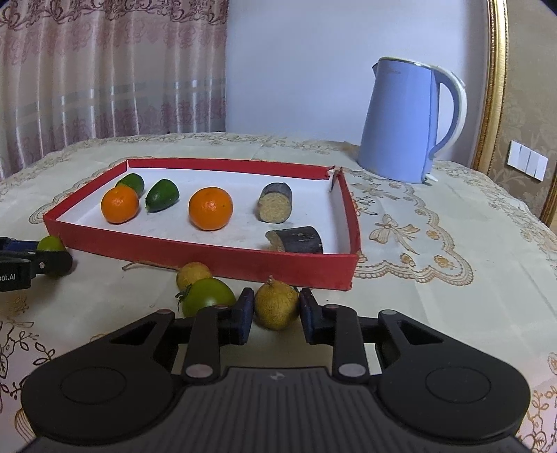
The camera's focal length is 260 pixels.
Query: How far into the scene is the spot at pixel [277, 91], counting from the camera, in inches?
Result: 44 inches.
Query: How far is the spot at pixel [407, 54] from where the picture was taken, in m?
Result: 0.74 meters.
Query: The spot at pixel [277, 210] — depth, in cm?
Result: 26 centimeters.
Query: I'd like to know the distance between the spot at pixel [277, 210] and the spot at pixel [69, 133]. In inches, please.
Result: 40 inches.
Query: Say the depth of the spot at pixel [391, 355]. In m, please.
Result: 0.07 meters.
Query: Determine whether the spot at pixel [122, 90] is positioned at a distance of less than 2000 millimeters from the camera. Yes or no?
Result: Yes.
